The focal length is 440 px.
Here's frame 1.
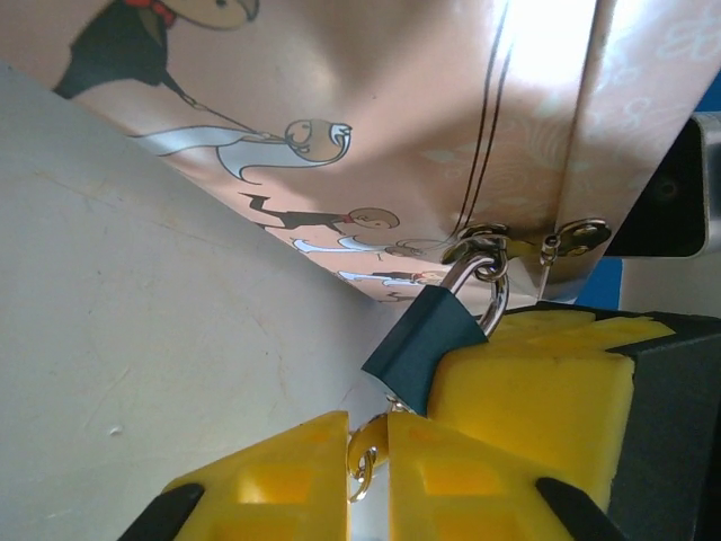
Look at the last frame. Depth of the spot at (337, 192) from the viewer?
8.6 cm

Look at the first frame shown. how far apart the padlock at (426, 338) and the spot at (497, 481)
3.4 cm

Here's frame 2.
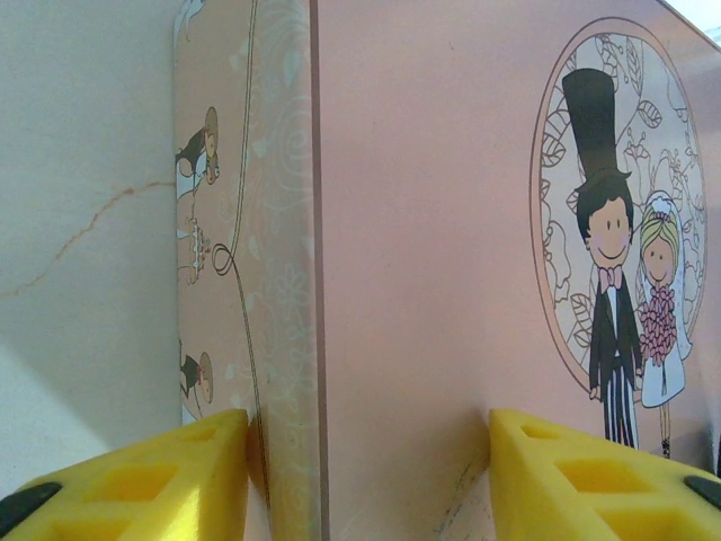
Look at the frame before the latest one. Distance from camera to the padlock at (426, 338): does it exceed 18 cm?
no

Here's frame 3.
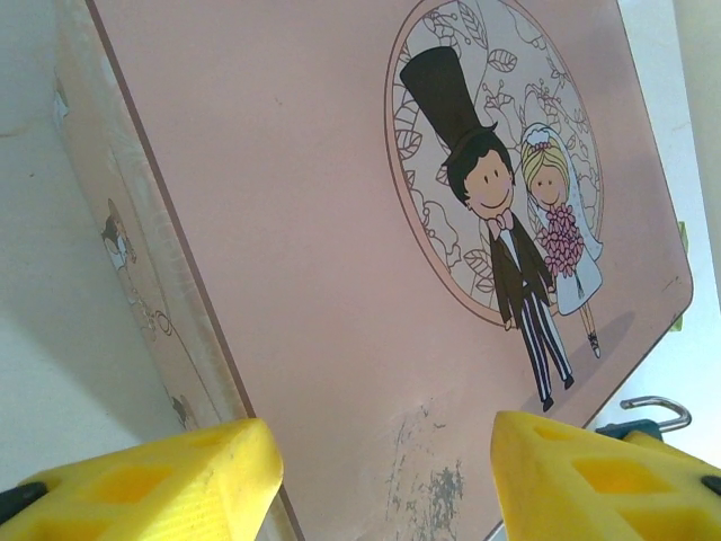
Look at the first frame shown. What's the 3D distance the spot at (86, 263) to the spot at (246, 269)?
4.9 cm

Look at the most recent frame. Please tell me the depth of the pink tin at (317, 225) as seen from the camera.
10.0 cm

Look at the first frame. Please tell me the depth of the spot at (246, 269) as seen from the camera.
12.4 cm

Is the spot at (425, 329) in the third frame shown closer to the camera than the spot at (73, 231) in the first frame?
no

